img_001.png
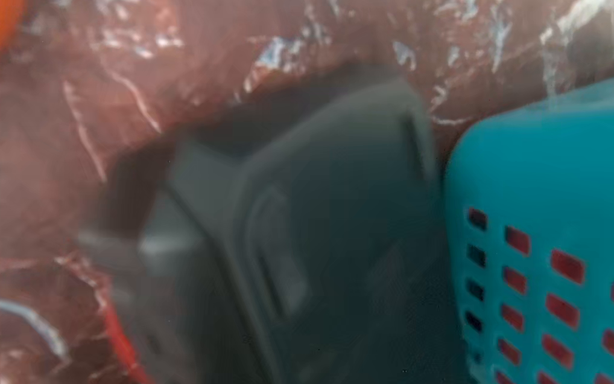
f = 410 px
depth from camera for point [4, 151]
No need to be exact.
I'd say 0.07 m.
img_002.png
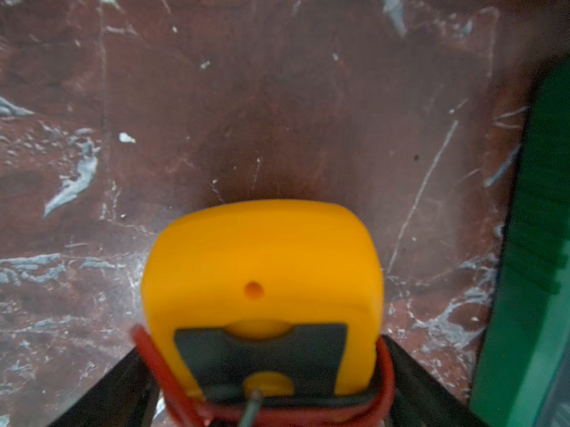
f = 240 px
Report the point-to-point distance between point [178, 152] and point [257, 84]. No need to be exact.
0.04 m or so.
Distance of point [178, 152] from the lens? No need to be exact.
Approximately 0.09 m.
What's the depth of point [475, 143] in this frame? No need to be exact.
It's 0.09 m away.
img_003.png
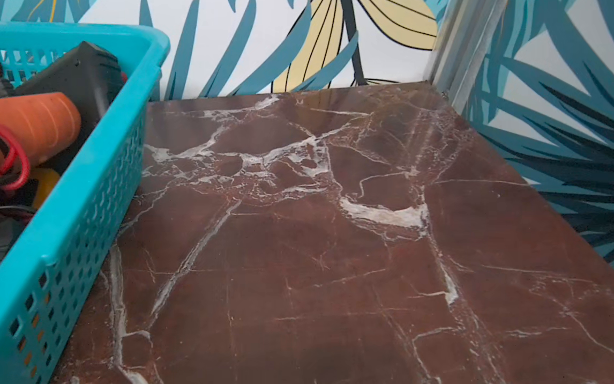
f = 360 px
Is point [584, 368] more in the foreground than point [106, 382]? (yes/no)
no
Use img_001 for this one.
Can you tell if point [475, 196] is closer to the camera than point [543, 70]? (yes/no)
yes
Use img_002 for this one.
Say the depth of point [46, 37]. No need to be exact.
The depth is 0.07 m.
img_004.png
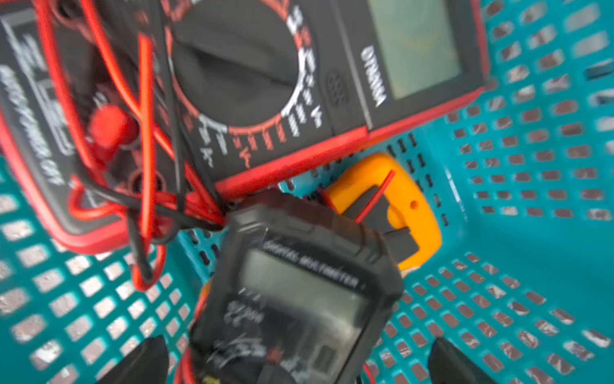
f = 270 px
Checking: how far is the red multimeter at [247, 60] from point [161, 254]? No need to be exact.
Somewhere around 0.07 m.
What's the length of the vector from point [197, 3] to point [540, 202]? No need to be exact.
Roughly 0.19 m.
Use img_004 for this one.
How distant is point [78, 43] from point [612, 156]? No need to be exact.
Roughly 0.21 m.
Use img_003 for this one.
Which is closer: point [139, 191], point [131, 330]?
Point [131, 330], by the look of it.
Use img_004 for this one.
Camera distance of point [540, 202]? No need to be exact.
Approximately 0.16 m.
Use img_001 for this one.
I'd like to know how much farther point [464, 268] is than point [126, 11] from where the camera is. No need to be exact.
By about 0.05 m.
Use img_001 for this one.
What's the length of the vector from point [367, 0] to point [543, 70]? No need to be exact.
roughly 0.09 m
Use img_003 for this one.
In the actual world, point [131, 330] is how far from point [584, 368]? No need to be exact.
Around 0.26 m.
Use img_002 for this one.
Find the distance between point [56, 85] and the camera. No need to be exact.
0.08 m or so.
